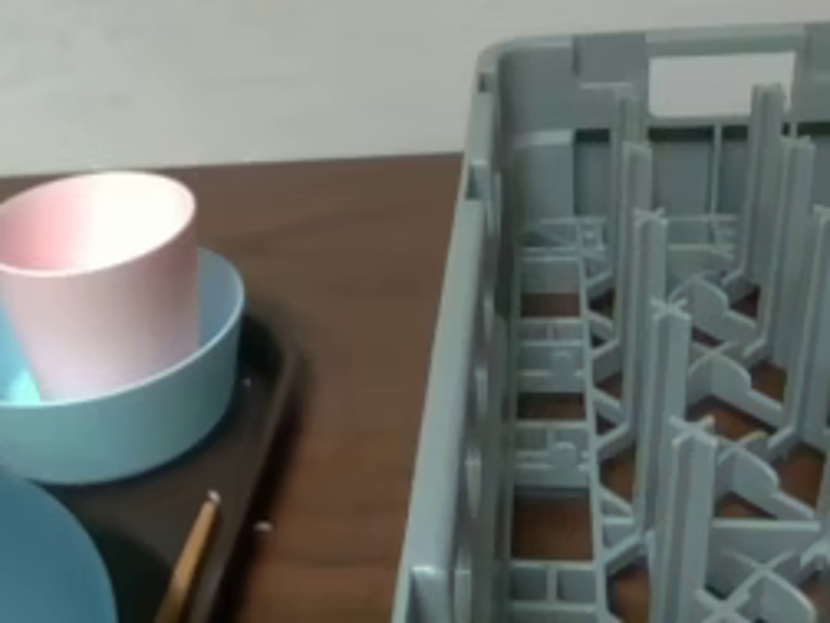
Suppose the arm on whichever side of the frame is closer handles the pink cup. Is that the left-side arm? Answer: yes
To push the light blue bowl @ (80, 440) off the nearer of the photo's left and right edges, which side of it do I poke, right or left? Answer: right
If the light blue bowl @ (80, 440) were pushed directly away from the centre of the photo, which way would it move in the image, right or left? Answer: left
If this photo were rotated 180 degrees, would the pink cup end up right of centre? Answer: yes
